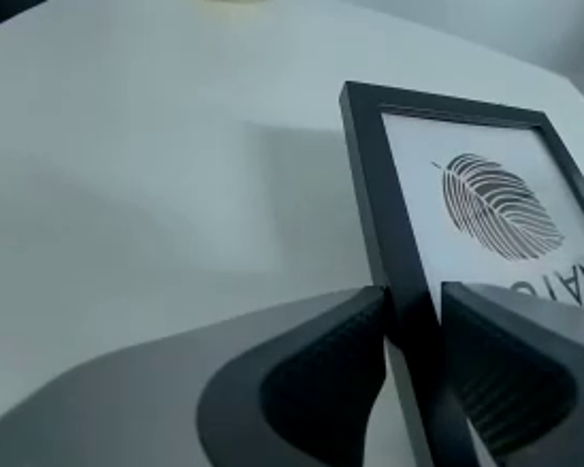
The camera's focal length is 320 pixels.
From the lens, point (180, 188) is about 19.4 centimeters away.
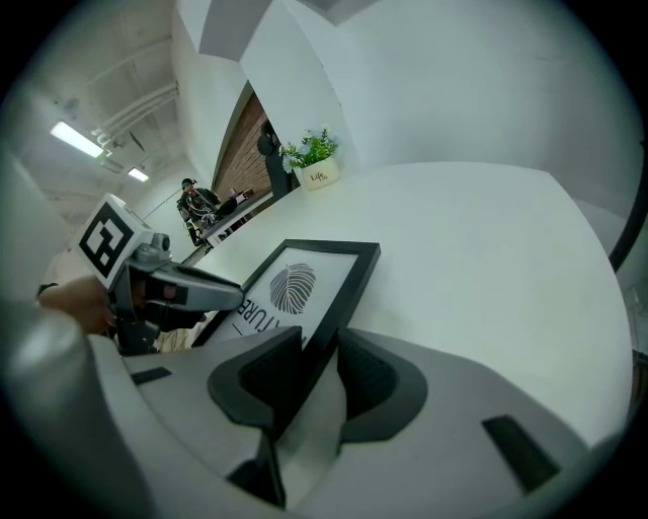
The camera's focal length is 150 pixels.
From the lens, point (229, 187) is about 249.3 centimeters away.
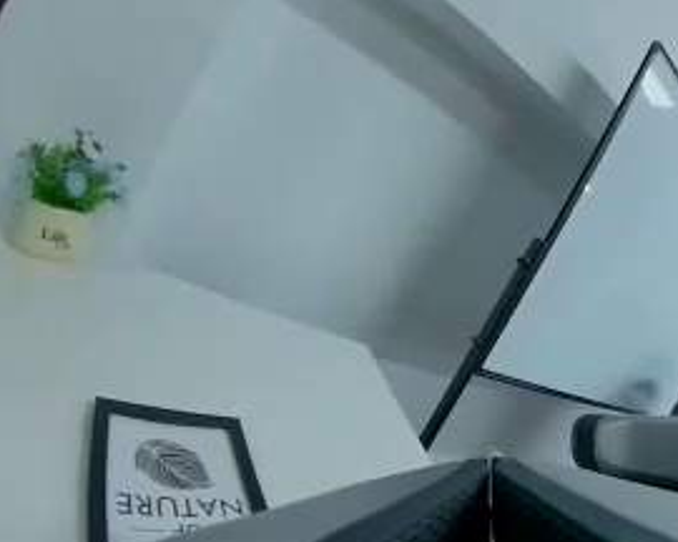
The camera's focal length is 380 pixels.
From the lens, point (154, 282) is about 66.6 centimeters away.
